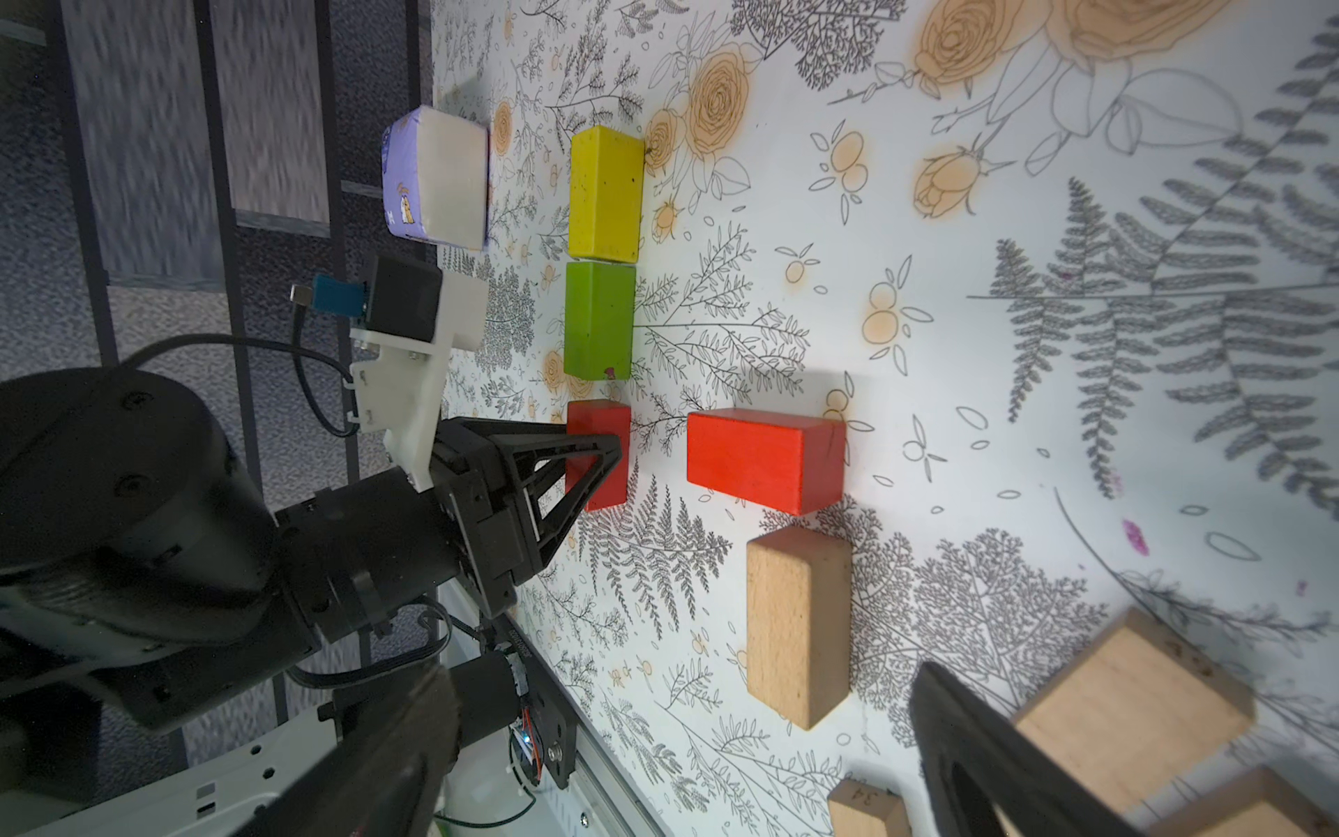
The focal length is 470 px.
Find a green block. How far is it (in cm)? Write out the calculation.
Position in the image: (602, 286)
Edge pixels: (564, 319), (631, 323)
Size in pixels = sqrt((631 - 564)^2 + (323 - 319)^2) = 67 px
True size ≈ 3.9 cm
Depth = focal length * true size / size in pixels = 470 * 3.9 / 67 = 27.4 cm
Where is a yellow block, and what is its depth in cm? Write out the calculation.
Position in the image: (602, 224)
Edge pixels: (571, 192), (642, 195)
Size in pixels = sqrt((642 - 571)^2 + (195 - 192)^2) = 71 px
True size ≈ 3.8 cm
Depth = focal length * true size / size in pixels = 470 * 3.8 / 71 = 25.2 cm
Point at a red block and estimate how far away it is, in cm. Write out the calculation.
Position in the image: (764, 457)
Edge pixels: (687, 452), (843, 470)
Size in pixels = sqrt((843 - 687)^2 + (470 - 452)^2) = 157 px
True size ≈ 6.3 cm
Depth = focal length * true size / size in pixels = 470 * 6.3 / 157 = 18.9 cm
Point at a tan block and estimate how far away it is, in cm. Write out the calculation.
Position in the image: (797, 559)
Edge pixels: (747, 627), (850, 627)
Size in pixels = 850 - 747 = 103 px
True size ≈ 3.9 cm
Depth = focal length * true size / size in pixels = 470 * 3.9 / 103 = 17.8 cm
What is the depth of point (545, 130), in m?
0.34
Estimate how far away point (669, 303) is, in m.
0.25
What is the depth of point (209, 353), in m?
0.48
